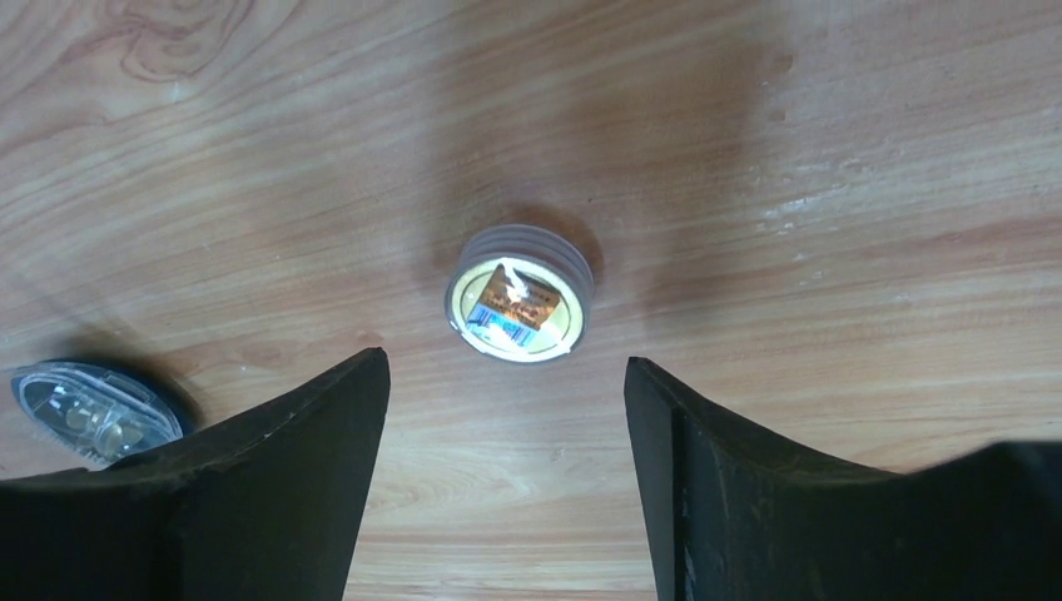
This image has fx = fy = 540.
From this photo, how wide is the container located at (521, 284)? 3.7 centimetres
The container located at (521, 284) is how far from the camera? 13.7 centimetres
